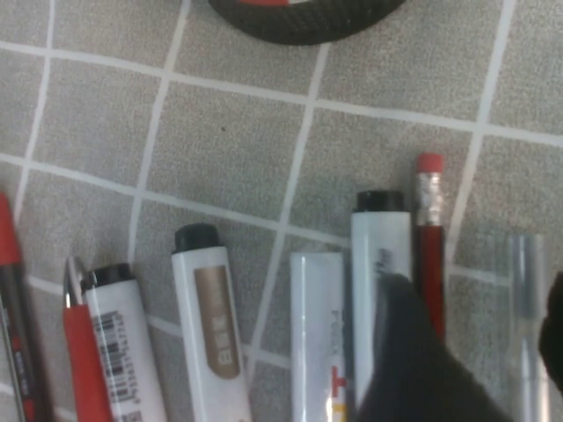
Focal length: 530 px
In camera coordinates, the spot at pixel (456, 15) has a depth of 0.15 meters.
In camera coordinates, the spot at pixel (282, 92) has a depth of 0.16 meters.
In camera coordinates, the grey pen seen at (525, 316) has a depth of 0.10 meters.
